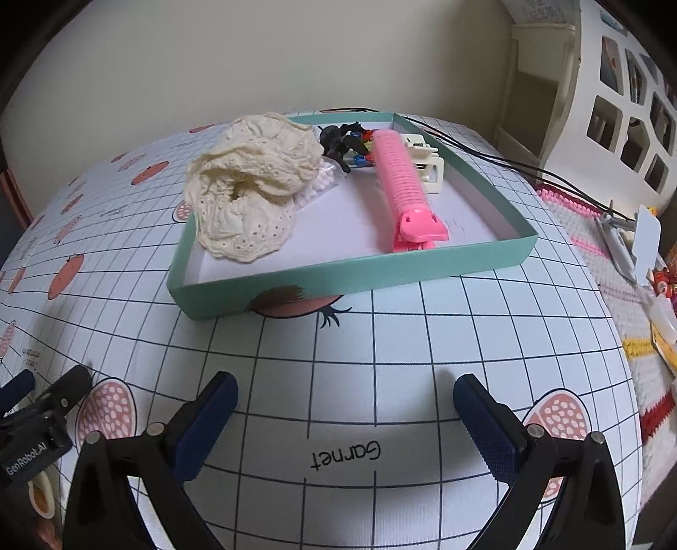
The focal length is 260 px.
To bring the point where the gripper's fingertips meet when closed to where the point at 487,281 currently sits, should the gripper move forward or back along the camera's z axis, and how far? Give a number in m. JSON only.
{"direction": "forward", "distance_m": 0.023}

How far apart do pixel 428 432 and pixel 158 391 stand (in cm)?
13.8

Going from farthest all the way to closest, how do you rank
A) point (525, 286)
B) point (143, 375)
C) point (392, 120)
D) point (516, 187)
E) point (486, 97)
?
point (486, 97) > point (392, 120) > point (516, 187) > point (525, 286) > point (143, 375)

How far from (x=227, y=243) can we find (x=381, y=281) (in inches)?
3.83

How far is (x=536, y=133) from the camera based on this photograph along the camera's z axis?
0.386 m

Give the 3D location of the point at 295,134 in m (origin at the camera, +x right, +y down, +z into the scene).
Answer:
(-0.034, -0.116, 0.156)

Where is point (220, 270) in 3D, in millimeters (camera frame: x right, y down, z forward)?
(-80, -18, 156)

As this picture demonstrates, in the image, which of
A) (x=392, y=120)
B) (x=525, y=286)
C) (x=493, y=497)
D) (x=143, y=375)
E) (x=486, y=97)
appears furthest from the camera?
(x=486, y=97)

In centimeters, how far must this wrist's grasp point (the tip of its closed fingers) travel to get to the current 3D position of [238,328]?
6.1

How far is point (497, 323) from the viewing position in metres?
0.133

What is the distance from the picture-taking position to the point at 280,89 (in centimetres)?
39.8

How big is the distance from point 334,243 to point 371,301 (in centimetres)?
5.1

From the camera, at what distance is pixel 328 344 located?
12.7cm

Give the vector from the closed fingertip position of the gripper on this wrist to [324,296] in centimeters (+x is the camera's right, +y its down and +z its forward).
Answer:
(-1.1, -3.8, 1.3)

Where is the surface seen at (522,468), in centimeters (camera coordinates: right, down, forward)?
(4.8, 4.6, 4.6)

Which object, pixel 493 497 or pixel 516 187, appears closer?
pixel 493 497

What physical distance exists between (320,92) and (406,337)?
1.727 feet

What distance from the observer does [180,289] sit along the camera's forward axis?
0.110 meters

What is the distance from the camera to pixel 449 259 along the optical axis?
0.138 metres

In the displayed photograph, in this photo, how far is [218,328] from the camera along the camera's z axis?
0.132 m

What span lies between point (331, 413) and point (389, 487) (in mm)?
42

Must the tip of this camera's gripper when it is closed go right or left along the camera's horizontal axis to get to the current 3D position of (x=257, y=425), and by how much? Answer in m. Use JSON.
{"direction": "left", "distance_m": 0.040}

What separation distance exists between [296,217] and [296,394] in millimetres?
128

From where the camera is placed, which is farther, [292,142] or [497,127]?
[497,127]

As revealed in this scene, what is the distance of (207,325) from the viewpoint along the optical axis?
0.435ft

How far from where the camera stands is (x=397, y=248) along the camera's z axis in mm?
150

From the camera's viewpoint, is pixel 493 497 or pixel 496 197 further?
pixel 496 197
